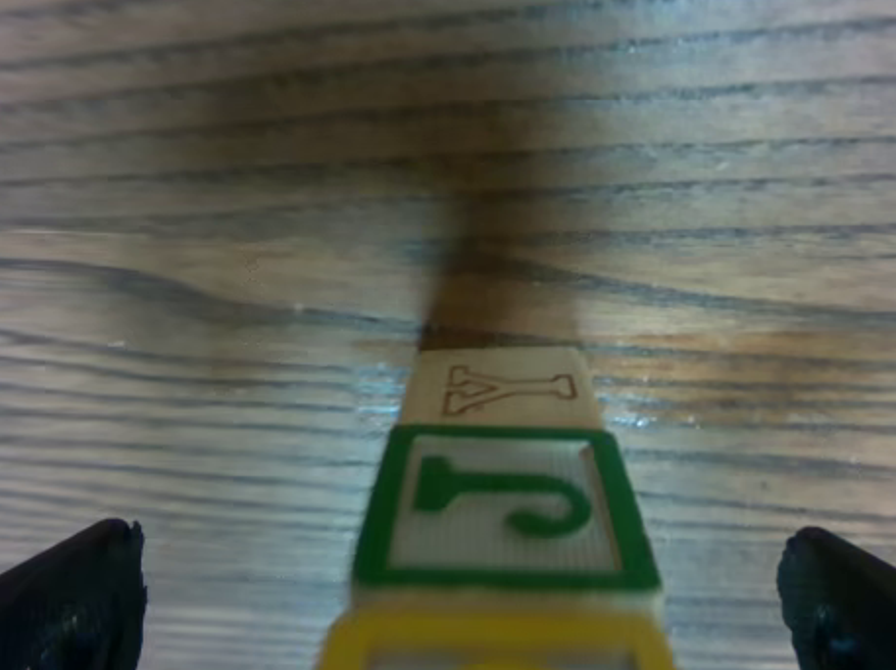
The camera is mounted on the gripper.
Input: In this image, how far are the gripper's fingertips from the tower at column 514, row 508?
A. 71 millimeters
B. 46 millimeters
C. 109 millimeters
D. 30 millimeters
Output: D
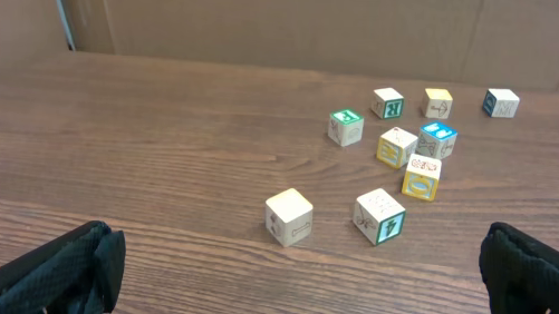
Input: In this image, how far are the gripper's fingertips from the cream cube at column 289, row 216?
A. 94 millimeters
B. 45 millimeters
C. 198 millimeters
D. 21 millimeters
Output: C
